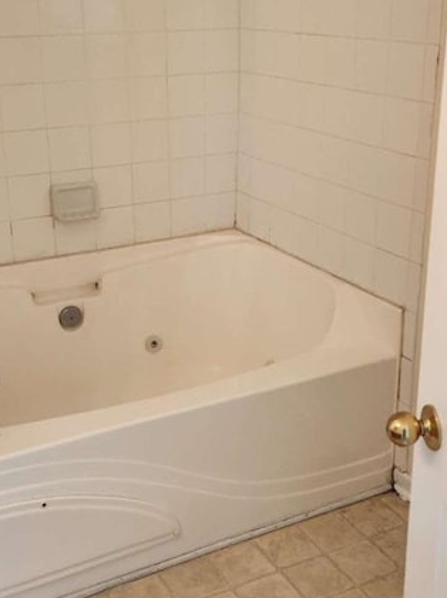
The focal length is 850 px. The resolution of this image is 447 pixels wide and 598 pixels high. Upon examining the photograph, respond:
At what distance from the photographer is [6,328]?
2790 mm

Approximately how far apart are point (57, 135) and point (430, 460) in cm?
202

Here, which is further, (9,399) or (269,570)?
(9,399)

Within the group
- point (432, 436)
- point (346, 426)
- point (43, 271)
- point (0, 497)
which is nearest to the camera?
point (432, 436)

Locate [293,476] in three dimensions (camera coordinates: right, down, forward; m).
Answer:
(0.20, 0.50, 2.40)

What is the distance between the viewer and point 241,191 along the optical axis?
3.19 meters

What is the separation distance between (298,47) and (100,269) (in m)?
1.00

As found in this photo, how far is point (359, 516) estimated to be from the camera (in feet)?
8.14

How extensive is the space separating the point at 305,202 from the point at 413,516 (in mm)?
1707

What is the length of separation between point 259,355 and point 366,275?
2.05 feet

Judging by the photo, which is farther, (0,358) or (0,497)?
(0,358)

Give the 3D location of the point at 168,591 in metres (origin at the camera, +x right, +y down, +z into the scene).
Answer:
(-0.14, 0.74, 2.18)

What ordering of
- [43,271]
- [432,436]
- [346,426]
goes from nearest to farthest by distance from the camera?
[432,436] < [346,426] < [43,271]

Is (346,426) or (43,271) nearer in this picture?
(346,426)

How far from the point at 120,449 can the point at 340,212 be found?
3.50 ft

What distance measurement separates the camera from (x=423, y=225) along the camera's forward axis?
7.70 feet

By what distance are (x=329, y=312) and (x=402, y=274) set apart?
350 millimetres

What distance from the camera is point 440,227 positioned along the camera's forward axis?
1061mm

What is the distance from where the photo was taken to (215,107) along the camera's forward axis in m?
3.07

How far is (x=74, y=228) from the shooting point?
2957mm

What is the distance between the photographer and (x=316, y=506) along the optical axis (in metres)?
2.47

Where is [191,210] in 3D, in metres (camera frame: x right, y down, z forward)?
(-0.12, -0.33, 3.16)

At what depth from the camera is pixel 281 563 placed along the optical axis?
2.29 metres
